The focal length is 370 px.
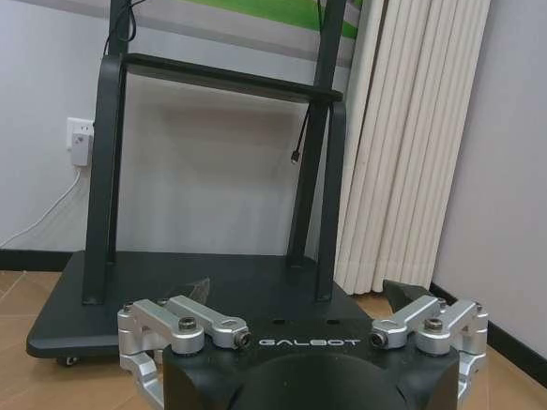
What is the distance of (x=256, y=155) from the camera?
110.9 cm

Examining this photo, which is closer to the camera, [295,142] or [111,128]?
[111,128]

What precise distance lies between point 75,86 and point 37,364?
658 mm

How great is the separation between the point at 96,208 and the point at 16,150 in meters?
0.397

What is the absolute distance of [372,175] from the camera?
1048mm

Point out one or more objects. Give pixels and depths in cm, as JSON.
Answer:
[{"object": "black TV stand", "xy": [236, 273], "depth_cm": 99.1}, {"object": "pale curtain", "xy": [415, 124], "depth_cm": 104.9}]

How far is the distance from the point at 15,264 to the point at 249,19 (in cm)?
92.8

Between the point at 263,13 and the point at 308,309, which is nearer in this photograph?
the point at 308,309

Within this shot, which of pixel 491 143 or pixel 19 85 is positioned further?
pixel 491 143

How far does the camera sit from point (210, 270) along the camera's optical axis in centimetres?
98.7

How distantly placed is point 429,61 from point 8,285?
4.146 ft

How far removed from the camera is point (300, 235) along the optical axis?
3.568 ft

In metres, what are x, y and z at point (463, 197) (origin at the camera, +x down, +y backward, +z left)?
(-0.023, -1.120, -0.587)

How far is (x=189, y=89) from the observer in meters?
1.014

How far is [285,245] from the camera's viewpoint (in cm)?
120.5

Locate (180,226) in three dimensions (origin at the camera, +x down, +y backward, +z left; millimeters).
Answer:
(64, -1102, 277)

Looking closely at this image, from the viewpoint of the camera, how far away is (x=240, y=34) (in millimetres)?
1012

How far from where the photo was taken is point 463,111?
3.536 ft
